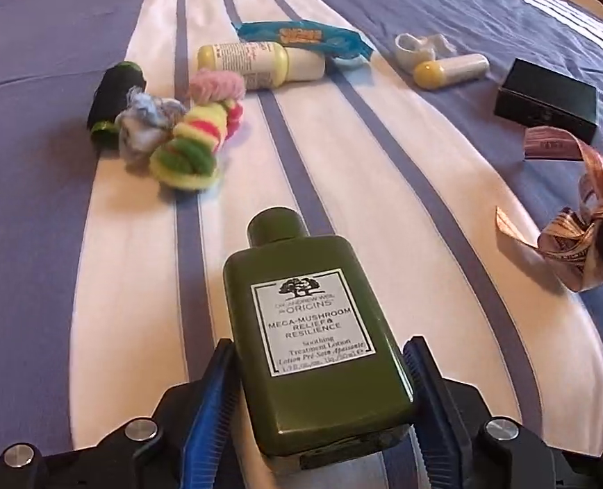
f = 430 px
Operator: How far away does point <26, 261> sit from the point where this was shot?
(1) 160 millimetres (2) 232 millimetres (3) 76 millimetres (4) 110 millimetres
Robot: (1)
Operator: Work out how far point <468, 469> is from the camera's viewpoint.
(1) 67 millimetres (2) 143 millimetres (3) 305 millimetres
Robot: (1)
Operator: depth of point <239, 0>
(1) 196 millimetres (2) 92 millimetres (3) 416 millimetres (4) 886 millimetres
Robot: (3)
Operator: What's the distance to point <190, 430> from the camera position?
(1) 39 millimetres (2) 79 millimetres
Robot: (2)
